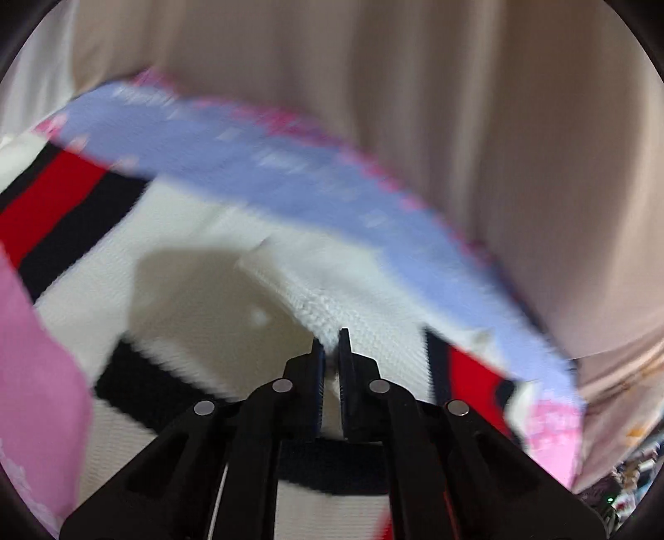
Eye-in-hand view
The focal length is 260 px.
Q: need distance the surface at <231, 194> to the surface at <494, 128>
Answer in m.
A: 0.30 meters
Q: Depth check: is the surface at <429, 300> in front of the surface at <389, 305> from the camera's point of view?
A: no
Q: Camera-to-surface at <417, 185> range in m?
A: 0.36 meters
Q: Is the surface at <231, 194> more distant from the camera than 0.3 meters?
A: no
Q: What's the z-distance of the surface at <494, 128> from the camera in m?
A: 0.22 meters
